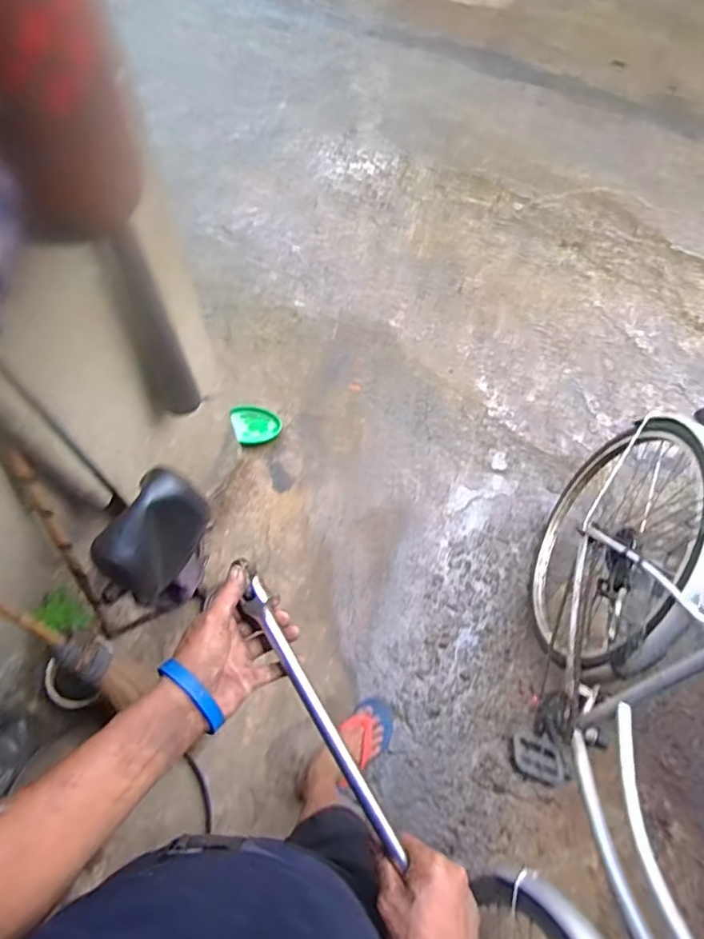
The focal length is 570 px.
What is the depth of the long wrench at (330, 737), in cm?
53.2
